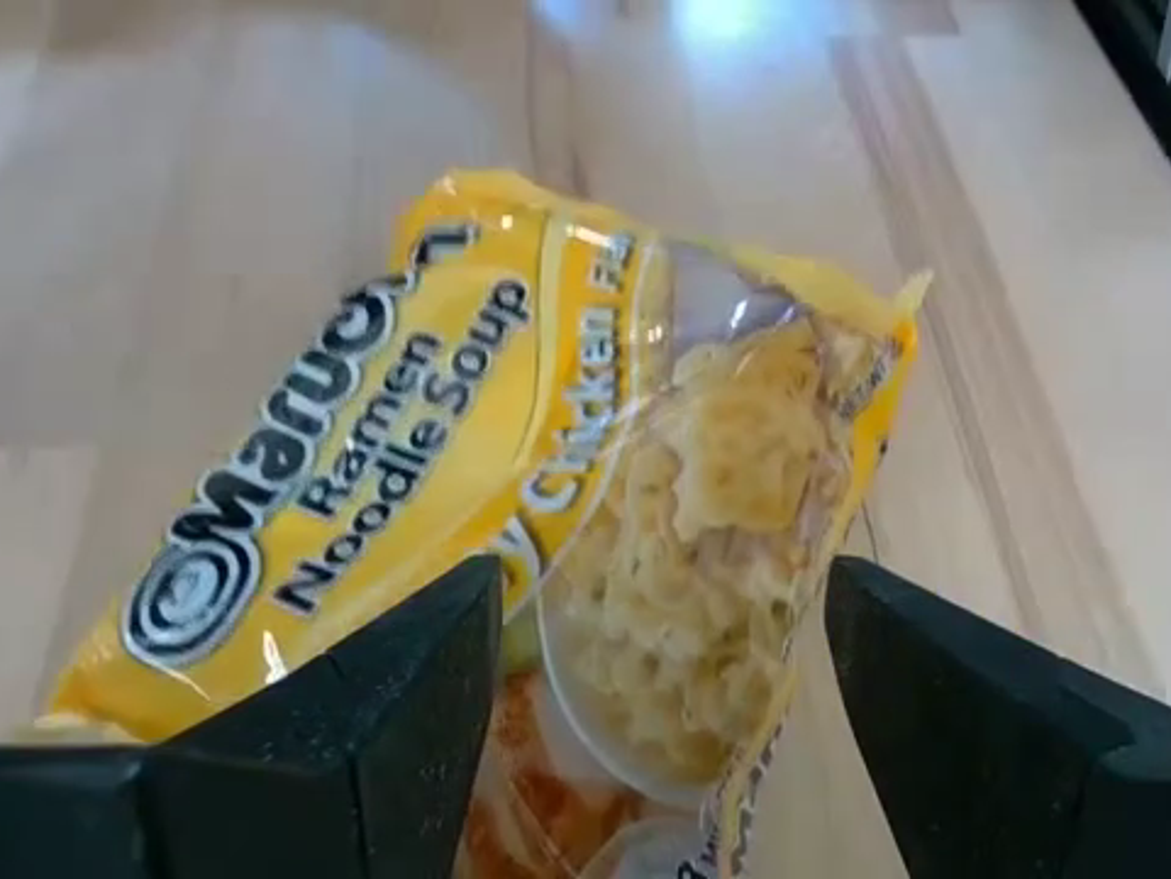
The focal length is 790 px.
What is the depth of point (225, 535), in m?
0.125
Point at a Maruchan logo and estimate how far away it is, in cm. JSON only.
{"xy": [198, 587], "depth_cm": 12.2}
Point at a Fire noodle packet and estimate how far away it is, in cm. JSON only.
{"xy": [589, 401], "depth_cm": 13.8}
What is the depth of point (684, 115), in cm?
22.8
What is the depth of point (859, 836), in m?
0.139
